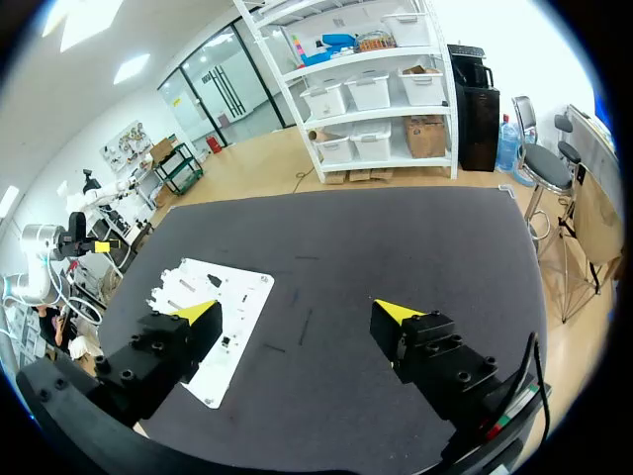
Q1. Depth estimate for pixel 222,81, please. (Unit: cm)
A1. 253.1 centimeters, roughly.

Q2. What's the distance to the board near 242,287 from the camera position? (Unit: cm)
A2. It's roughly 36.2 centimeters from the lens.

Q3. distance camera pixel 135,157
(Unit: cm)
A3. It's roughly 271.6 centimeters from the lens.

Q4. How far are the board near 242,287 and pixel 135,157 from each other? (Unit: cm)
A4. About 406.0 centimeters, straight-line.

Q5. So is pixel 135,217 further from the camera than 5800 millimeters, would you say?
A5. no

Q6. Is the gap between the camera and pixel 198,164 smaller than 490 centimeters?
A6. yes

